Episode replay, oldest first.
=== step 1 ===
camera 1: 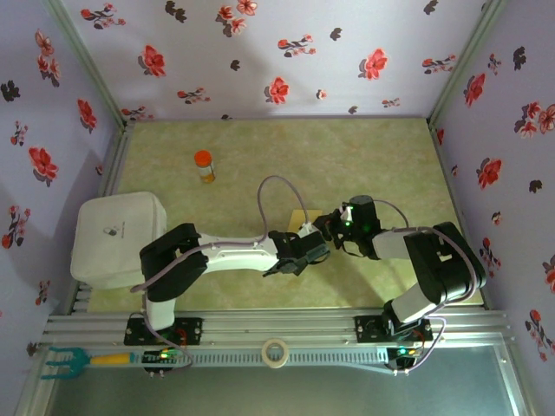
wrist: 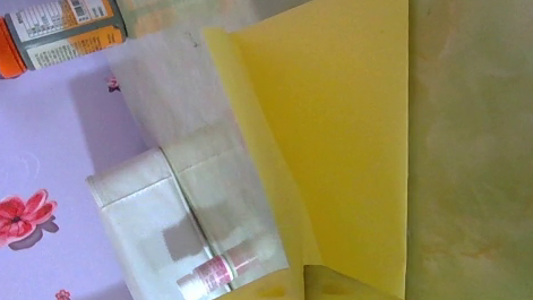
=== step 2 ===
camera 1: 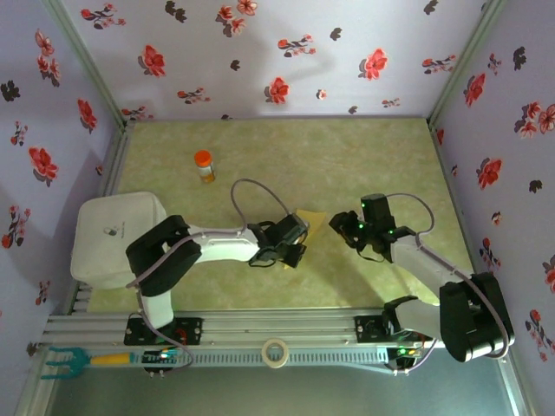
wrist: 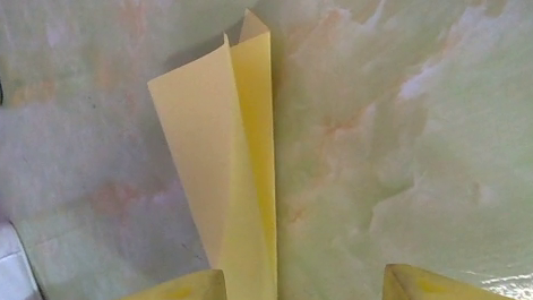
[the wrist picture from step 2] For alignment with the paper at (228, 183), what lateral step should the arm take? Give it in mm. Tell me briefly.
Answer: Something like 31 mm to the left.
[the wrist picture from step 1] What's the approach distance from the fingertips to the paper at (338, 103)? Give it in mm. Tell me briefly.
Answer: About 28 mm.
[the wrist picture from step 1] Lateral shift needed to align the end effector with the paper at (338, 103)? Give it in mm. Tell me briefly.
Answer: 8 mm to the right.
